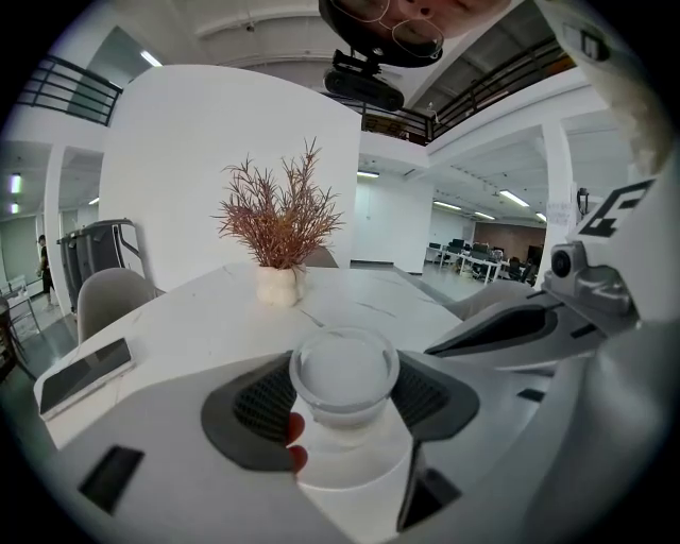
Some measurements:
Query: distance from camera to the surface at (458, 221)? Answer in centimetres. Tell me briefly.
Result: From where the picture was taken, the surface at (458, 221) is about 412.4 centimetres away.
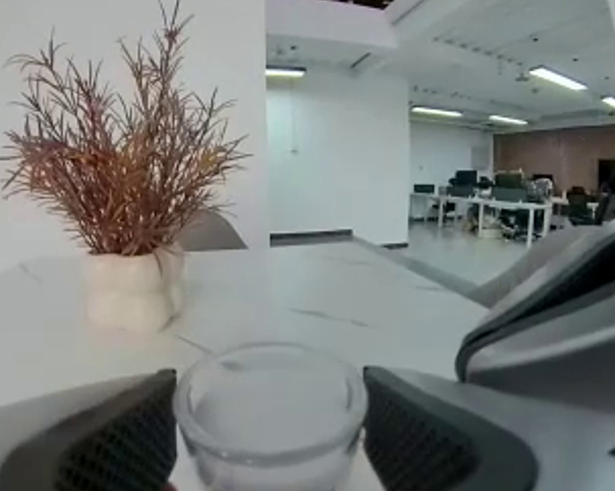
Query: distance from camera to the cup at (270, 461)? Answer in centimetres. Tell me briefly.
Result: From where the picture was taken, the cup at (270, 461) is about 6.6 centimetres away.
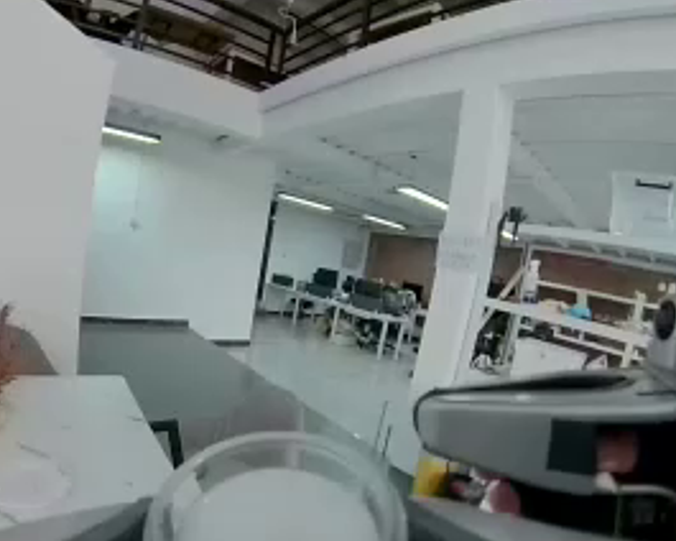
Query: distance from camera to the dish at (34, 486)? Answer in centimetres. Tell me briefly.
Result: From where the picture was taken, the dish at (34, 486) is about 45.8 centimetres away.
